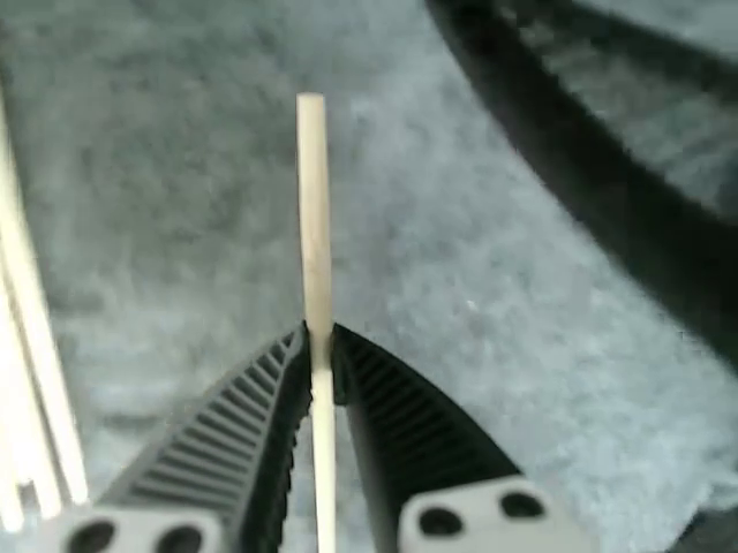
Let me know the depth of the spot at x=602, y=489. Roughly 19.2 cm.
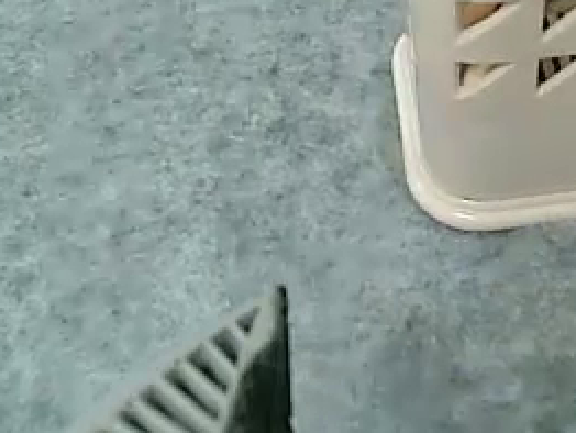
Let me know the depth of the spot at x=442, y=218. Roughly 21.2 cm.
